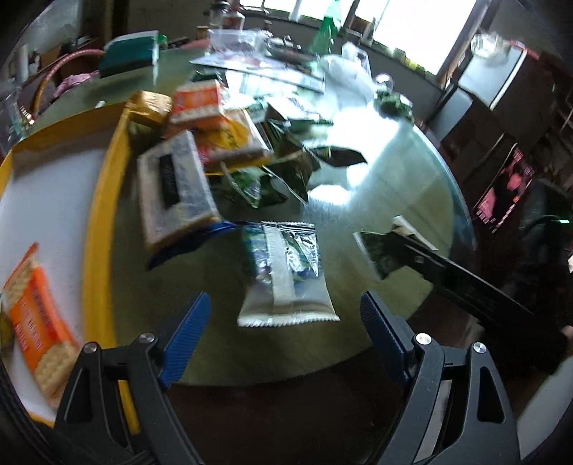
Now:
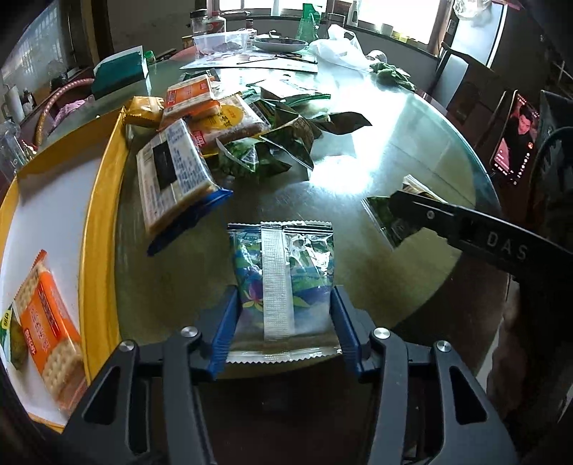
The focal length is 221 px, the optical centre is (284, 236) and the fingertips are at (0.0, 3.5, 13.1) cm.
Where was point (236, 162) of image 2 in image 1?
[240, 194]
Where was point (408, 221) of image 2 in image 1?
[397, 259]
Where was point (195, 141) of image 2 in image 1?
[200, 159]
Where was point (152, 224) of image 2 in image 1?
[153, 242]
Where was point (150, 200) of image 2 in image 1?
[152, 215]
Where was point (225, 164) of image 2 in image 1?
[228, 191]
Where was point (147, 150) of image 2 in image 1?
[151, 157]
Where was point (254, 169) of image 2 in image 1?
[256, 205]
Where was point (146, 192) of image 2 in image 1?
[149, 204]
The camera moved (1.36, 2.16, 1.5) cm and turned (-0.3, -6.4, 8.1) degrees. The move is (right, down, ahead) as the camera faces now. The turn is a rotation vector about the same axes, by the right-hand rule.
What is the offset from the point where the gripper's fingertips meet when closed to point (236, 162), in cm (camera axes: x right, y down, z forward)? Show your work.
Match in image 1: (240, 194)
Lens distortion: small
Without the rotation = (240, 194) rotated by (0.3, 6.4, -8.1) degrees = (260, 198)
Parallax in y = 198 - 162 = 36 px
Pixels from centre = 198 - 236 = -38 px
Depth = (focal length · move down - pixels from centre · move ahead) / parallax = (221 · 2.16 - (-38) · 1.5) / 36 = (477.36 - (-57)) / 36 = 534.36 / 36 = 14.8 cm
Right of the camera ≈ -3.4 cm
Down from the camera ≈ -5.2 cm
Offset = (right, down, depth) - fingertips = (-3.4, -5.2, 14.8) - (0.0, 3.5, 13.1) = (-3.4, -8.7, 1.7) cm
Between the fingers? no
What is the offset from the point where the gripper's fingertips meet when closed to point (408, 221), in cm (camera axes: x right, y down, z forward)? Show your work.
Match in image 1: (397, 259)
Lens distortion: too large to triangulate
Depth ≈ 13.5 cm
Right of the camera ≈ 8.6 cm
Down from the camera ≈ -1.0 cm
Offset = (right, down, depth) - fingertips = (8.6, -1.0, 13.5) - (0.0, 3.5, 13.1) = (8.6, -4.5, 0.4) cm
Between the fingers? no
